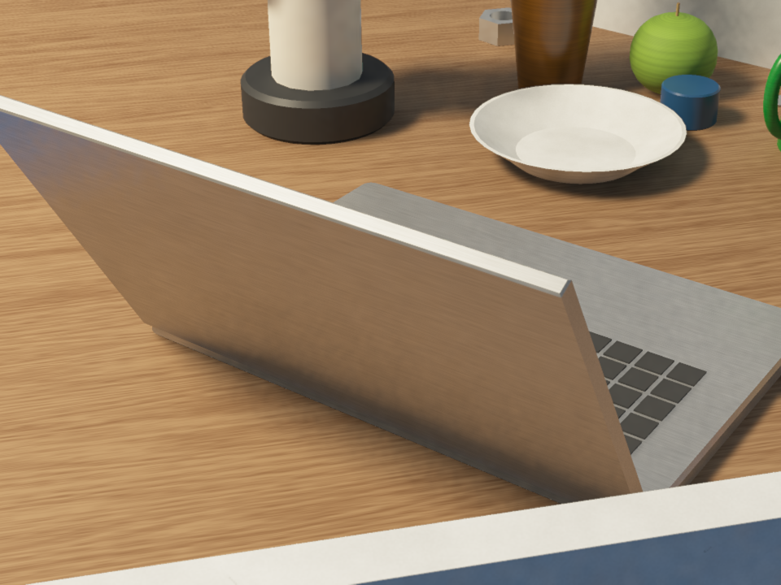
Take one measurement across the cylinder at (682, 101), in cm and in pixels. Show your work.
True span ≈ 4.2 cm
Endpoints: (661, 99), (717, 105)
Span in the image = sqrt((717 - 661)^2 + (105 - 99)^2) = 56 px
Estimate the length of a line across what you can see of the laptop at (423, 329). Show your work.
True span ≈ 36.7 cm
Endpoints: (58, 217), (737, 426)
Span in the image = sqrt((737 - 58)^2 + (426 - 217)^2) = 710 px
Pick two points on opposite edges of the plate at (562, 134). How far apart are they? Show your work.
True span ≈ 15.1 cm
Endpoints: (473, 134), (686, 134)
Span in the image = 686 - 473 = 213 px
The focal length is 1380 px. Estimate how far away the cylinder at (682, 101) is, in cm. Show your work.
Distance = focal length * true span / span in the image = 1380 * 4.2 / 56 = 103.5 cm
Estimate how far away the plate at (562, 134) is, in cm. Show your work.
Distance = focal length * true span / span in the image = 1380 * 15.1 / 213 = 97.8 cm
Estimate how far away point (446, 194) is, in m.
0.958
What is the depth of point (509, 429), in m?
0.624
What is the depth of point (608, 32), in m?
1.231
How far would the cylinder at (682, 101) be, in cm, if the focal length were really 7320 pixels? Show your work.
Distance = focal length * true span / span in the image = 7320 * 4.2 / 56 = 549.0 cm
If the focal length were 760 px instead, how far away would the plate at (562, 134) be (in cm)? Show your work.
Distance = focal length * true span / span in the image = 760 * 15.1 / 213 = 53.9 cm
